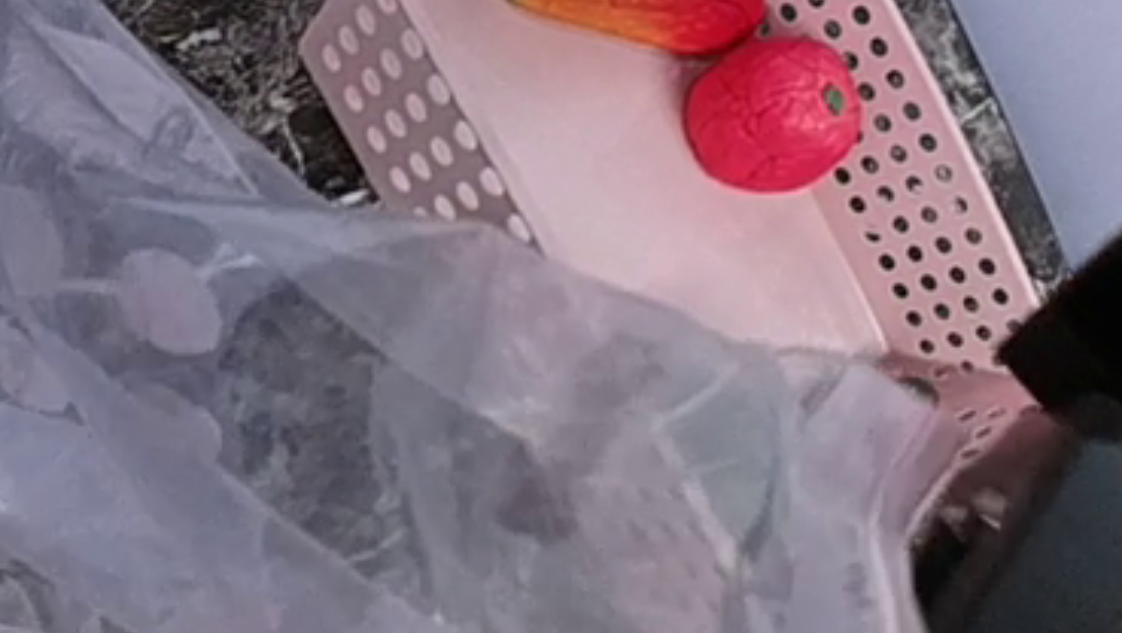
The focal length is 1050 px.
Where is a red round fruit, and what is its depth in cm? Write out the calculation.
Location: (776, 114)
Opposite edges: (685, 115), (858, 115)
Span in pixels = 858 − 685 = 173 px
Physical span ≈ 6.9 cm
Distance = focal length × physical span / span in pixels = 1050 × 6.9 / 173 = 41.9 cm
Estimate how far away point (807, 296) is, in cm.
45.0
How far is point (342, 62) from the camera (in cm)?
31.6
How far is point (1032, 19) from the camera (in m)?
0.63
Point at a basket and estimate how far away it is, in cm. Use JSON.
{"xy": [524, 98], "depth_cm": 38.5}
